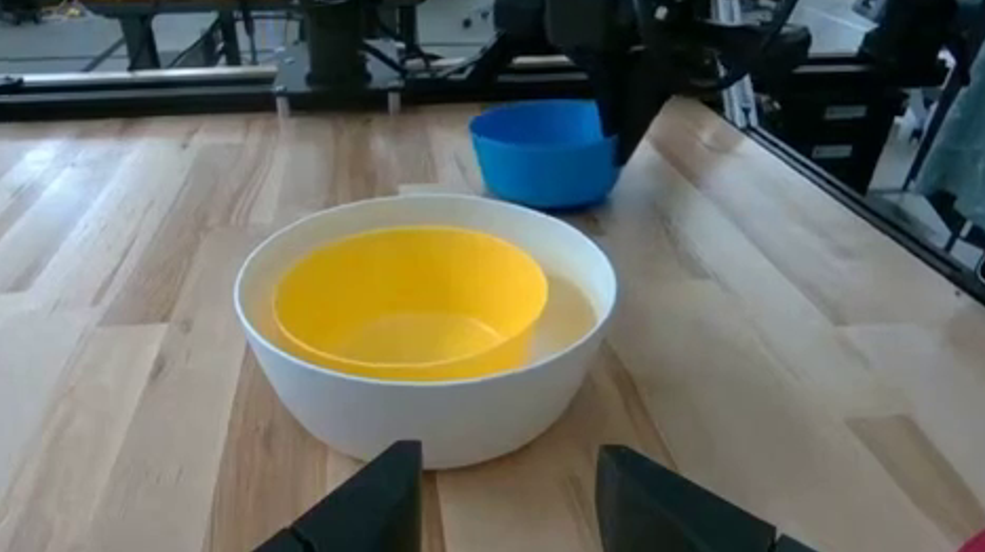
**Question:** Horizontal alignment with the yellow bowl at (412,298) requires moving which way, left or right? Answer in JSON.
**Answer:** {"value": "left"}

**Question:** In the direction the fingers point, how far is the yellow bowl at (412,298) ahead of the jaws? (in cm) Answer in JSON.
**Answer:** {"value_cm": 25.7}

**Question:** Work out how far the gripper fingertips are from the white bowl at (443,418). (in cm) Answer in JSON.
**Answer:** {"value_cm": 14.4}

